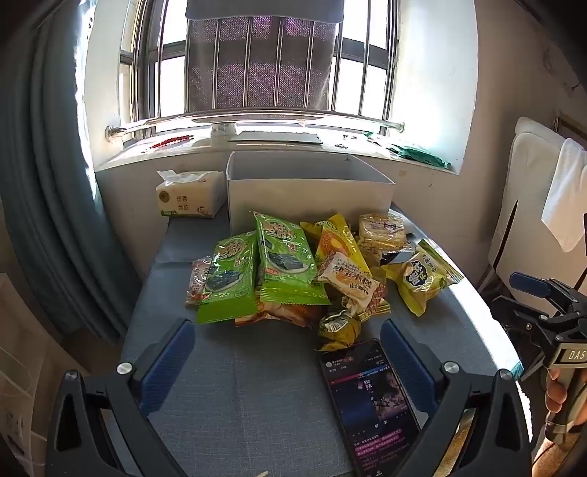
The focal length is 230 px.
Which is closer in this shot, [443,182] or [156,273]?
[156,273]

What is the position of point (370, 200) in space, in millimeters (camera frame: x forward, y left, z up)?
(370, -142, 93)

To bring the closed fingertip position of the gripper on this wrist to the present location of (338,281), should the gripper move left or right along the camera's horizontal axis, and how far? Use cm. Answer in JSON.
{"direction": "right", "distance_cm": 5.2}

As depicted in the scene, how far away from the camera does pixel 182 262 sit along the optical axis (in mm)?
335

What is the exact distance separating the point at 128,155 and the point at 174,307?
0.596 meters

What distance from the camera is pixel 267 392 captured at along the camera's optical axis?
0.193 metres

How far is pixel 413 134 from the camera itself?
81.4 cm

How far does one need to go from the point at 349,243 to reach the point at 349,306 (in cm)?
10.2

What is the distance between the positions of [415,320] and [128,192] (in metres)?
0.702

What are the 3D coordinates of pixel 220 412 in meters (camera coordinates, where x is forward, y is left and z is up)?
(0.170, 0.066, -0.151)

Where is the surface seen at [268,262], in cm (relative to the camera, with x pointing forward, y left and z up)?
(22.7, 2.1, -0.8)

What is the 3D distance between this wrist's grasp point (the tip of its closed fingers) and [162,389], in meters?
0.082

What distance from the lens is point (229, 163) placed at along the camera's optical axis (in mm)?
389

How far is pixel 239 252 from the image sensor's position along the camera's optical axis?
29.1cm

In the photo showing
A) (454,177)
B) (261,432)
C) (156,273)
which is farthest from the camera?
(454,177)

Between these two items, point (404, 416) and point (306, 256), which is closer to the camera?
point (404, 416)

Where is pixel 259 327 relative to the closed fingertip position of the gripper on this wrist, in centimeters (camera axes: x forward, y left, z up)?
(12.6, 3.5, -5.1)

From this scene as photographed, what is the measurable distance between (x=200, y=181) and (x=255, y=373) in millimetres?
363

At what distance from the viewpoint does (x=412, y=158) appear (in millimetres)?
623

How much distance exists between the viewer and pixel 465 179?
0.618m

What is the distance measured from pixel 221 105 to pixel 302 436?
1037mm

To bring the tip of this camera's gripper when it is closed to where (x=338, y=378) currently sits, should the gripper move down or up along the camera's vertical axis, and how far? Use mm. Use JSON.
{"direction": "down", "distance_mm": 90}

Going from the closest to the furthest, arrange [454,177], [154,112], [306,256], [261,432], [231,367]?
[261,432] → [231,367] → [306,256] → [454,177] → [154,112]

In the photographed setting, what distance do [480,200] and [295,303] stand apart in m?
0.972

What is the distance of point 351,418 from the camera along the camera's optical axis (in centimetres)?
16.4

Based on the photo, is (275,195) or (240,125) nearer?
(275,195)

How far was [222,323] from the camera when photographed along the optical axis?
255 mm
